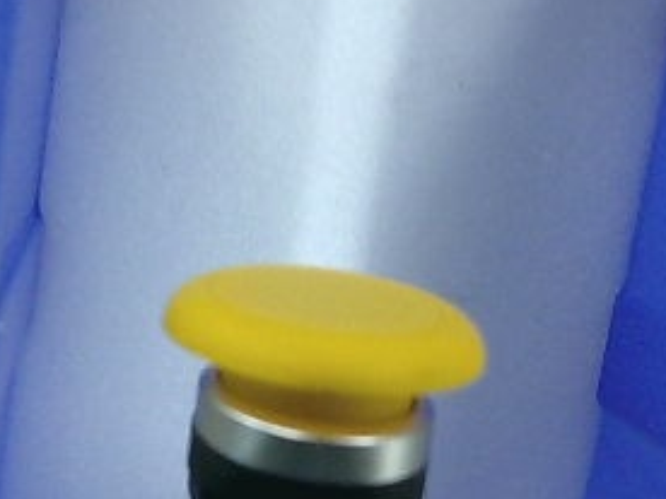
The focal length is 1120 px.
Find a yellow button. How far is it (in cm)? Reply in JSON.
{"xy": [322, 350], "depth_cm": 13.7}
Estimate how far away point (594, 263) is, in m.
0.329
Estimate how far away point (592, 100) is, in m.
0.323
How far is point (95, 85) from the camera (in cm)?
31.3
